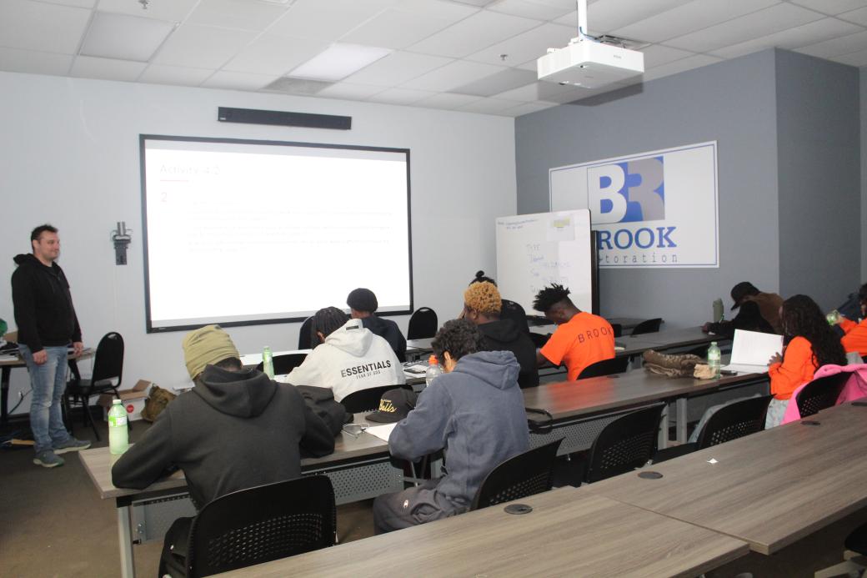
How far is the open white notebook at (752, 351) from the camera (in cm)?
407.8
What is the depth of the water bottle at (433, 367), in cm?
335.0
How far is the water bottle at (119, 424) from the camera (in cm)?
250.6
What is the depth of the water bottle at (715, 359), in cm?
405.1
